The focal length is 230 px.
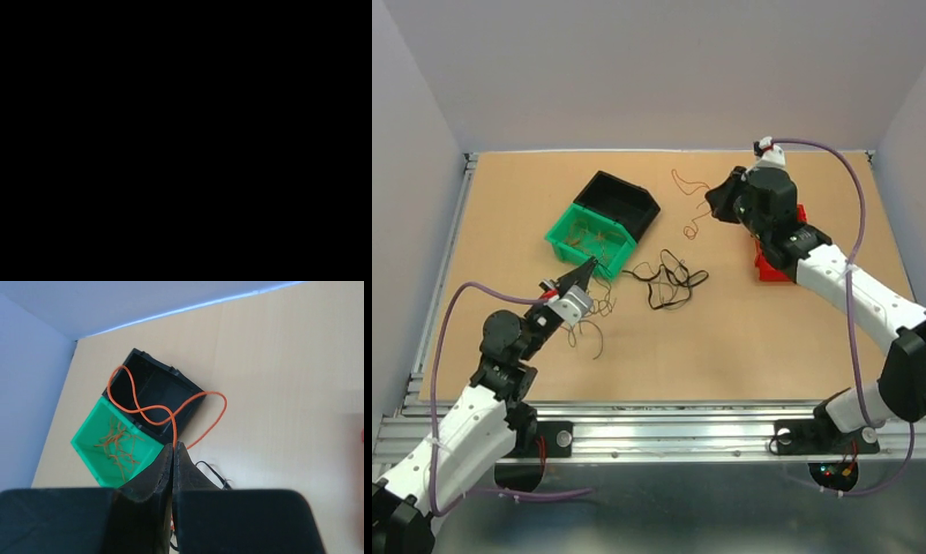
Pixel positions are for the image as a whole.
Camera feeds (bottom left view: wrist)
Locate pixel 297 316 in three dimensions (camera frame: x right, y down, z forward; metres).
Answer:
(0.200, -0.179, 0.389)

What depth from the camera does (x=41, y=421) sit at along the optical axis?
0.695 metres

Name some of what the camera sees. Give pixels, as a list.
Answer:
- orange cable [175,429]

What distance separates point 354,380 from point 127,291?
0.477m

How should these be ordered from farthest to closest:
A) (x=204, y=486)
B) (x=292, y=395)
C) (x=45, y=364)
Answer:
(x=45, y=364), (x=292, y=395), (x=204, y=486)

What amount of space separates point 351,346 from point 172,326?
1.191 feet

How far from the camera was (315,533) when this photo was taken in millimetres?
30

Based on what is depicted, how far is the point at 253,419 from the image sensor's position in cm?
37.4

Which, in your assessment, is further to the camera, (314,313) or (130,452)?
(130,452)

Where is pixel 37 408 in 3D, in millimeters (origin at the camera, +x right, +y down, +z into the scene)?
(-448, -32, 684)

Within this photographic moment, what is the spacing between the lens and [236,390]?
404 millimetres

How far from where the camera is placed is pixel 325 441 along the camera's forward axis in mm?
314

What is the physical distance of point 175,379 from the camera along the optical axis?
0.451 m

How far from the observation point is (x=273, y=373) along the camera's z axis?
0.379 m

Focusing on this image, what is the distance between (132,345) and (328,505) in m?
0.536

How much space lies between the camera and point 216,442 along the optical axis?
1.288 ft

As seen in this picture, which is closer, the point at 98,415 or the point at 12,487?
the point at 98,415

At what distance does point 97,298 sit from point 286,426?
518mm
